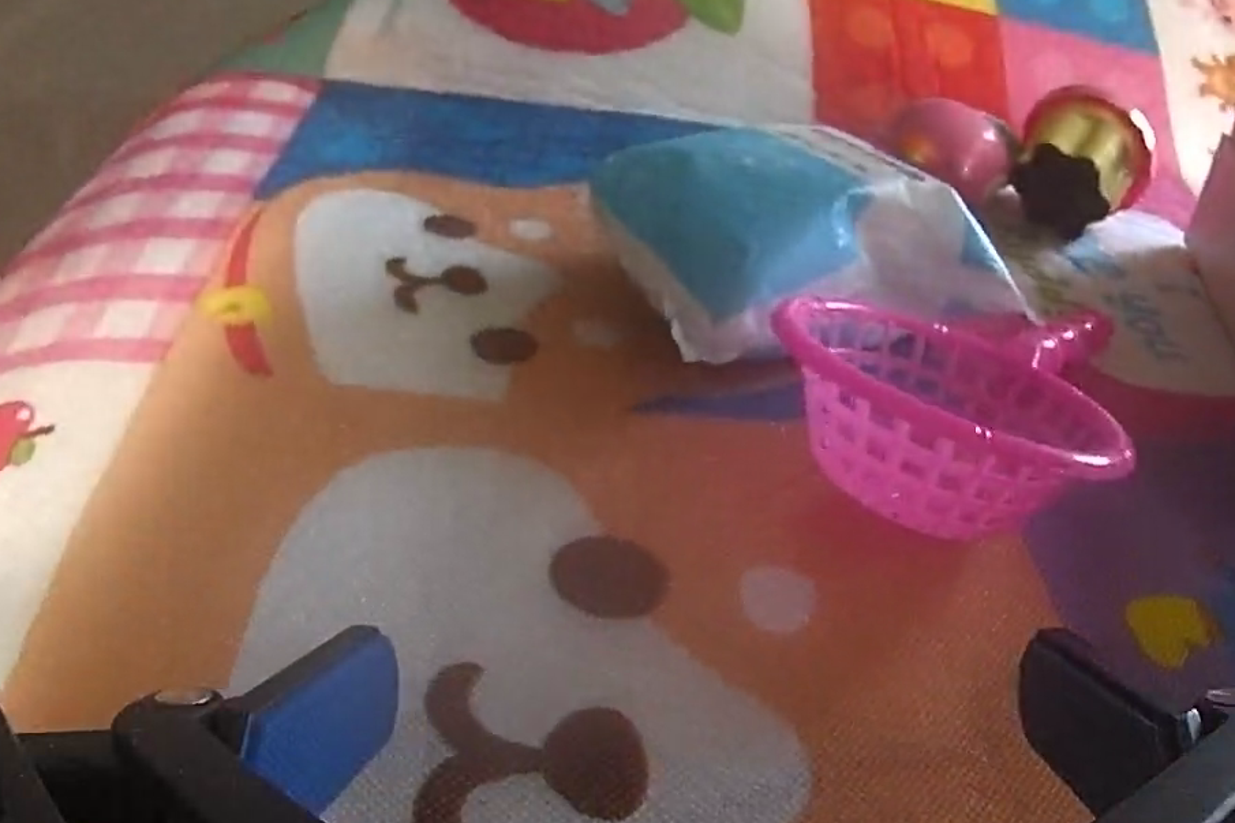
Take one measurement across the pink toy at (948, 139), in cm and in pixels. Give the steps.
Actual span ≈ 4.5 cm
Edges: (903, 109), (1005, 177)
Span in the image = √((1005 − 903)² + (177 − 109)²) = 123 px
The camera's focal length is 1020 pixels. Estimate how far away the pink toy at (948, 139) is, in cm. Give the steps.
Distance from the camera = focal length × actual span ÷ span in the image = 1020 × 4.5 ÷ 123 = 37.3 cm
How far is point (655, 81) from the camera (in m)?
0.404
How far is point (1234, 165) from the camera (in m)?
0.347
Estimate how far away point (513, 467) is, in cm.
21.4
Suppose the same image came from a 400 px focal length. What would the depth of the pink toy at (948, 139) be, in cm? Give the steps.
Distance from the camera = focal length × actual span ÷ span in the image = 400 × 4.5 ÷ 123 = 14.6 cm
